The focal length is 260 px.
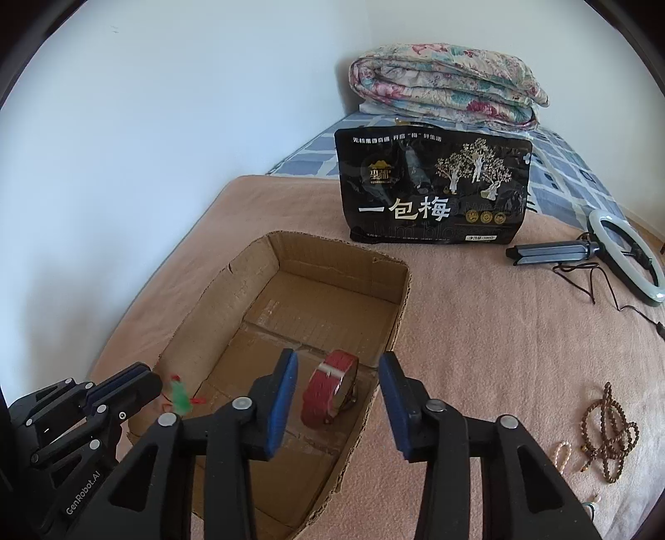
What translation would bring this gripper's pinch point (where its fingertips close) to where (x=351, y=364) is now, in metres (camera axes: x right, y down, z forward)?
(0.011, 0.016, 0.045)

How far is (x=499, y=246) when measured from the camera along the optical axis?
0.973 feet

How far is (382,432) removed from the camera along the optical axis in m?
0.188

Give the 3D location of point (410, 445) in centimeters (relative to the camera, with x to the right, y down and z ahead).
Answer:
(2.2, 4.5, 6.2)

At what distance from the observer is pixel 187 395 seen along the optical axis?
0.210 meters

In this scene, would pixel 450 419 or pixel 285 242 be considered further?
pixel 285 242

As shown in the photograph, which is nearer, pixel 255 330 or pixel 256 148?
pixel 255 330

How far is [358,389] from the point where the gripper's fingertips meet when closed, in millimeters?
97

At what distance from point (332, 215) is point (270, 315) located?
18.8 centimetres

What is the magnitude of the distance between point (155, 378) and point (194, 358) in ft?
0.311

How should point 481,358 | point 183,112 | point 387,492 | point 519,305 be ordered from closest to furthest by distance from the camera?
point 387,492
point 481,358
point 519,305
point 183,112

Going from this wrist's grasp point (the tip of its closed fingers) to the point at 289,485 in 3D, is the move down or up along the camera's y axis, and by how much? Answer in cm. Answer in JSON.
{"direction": "down", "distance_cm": 12.5}

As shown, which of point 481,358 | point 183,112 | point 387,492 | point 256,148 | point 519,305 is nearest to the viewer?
point 387,492

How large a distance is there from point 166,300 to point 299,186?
29.9cm

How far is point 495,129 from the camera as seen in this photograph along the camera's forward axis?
26.02 inches

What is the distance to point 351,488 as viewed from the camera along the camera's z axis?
0.523 ft

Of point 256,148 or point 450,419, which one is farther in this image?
point 256,148

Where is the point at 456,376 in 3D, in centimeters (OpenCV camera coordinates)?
(11.2, 8.1, 20.7)

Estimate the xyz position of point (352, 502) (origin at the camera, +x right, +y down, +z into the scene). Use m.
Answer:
(0.014, 0.171, 0.151)

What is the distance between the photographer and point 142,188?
30.7cm

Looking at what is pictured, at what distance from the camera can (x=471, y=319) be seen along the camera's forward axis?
0.240 m

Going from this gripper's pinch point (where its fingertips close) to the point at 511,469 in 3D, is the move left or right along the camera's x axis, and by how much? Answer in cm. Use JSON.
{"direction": "right", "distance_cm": 4.5}

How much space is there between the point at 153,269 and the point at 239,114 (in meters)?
0.370

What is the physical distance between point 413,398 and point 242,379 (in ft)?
0.650

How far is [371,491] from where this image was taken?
15.5 centimetres

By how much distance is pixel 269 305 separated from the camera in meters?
0.278

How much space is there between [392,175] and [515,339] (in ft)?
0.738
